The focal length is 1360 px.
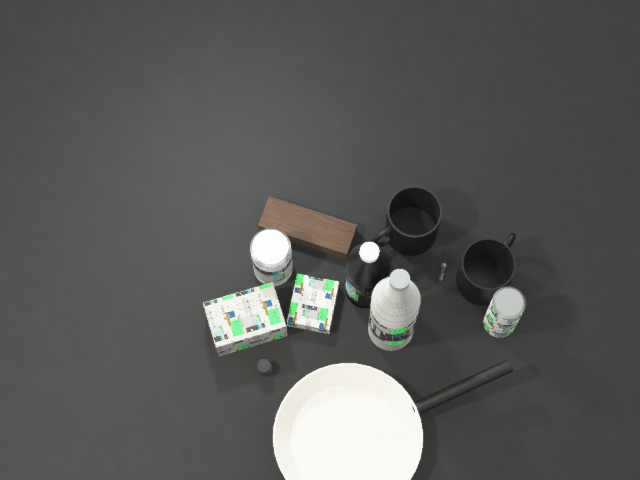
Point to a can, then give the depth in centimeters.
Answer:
(271, 256), 218.8 centimeters

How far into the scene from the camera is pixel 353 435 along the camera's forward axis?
221.8cm

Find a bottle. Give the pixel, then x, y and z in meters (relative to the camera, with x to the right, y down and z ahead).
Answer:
(394, 311), at (0.113, 0.108, 2.066)

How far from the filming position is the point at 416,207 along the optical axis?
7.661ft

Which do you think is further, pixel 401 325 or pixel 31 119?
pixel 31 119

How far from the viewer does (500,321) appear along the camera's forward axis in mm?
2172

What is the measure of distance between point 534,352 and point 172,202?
66.6cm

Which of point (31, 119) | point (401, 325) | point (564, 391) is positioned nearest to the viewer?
point (401, 325)

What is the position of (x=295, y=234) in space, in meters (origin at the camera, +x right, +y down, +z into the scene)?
(-0.041, -0.009, 2.293)

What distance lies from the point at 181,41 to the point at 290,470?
0.796 meters

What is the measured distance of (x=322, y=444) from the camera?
221.4 cm

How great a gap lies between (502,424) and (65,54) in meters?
1.006

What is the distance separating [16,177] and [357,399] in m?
0.706

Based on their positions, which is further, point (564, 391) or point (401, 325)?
point (564, 391)

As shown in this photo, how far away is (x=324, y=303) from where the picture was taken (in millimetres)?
2261

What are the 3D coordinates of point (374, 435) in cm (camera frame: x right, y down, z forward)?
(8.9, 31.8, 221.8)

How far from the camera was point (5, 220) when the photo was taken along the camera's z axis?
233.8cm

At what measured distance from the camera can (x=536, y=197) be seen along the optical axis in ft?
7.696

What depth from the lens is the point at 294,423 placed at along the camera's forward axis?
2.224 m
